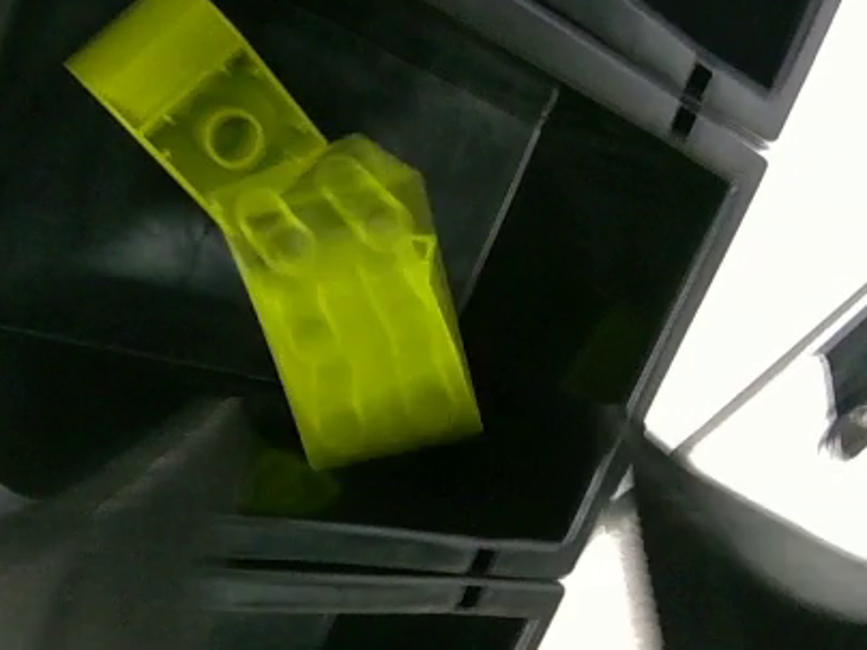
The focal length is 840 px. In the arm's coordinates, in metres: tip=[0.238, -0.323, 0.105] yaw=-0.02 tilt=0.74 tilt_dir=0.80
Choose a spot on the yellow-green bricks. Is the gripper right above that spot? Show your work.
Yellow-green bricks: at (307, 256)
Going straight down, the gripper lands at: (327, 340)
Gap right in the image ~ -0.002 m
Gap up in the image ~ 0.018 m
Image right, in the arm's axes = (cos(yaw), sin(yaw)) = (cos(-0.02), sin(-0.02)) = (1.000, -0.020)
Image up, in the arm's axes = (-sin(yaw), cos(yaw)) = (0.020, 1.000)
Move = gap right * image right + gap up * image up = -0.002 * (1.000, -0.020) + 0.018 * (0.020, 1.000) = (-0.002, 0.018) m
Goal = tip + move = (0.238, -0.323) + (-0.002, 0.018) = (0.236, -0.305) m
Length of the move = sqrt((-0.002)**2 + 0.018**2) = 0.018 m
Lined up (within 0.02 m)? 0.018 < 0.02, so yes
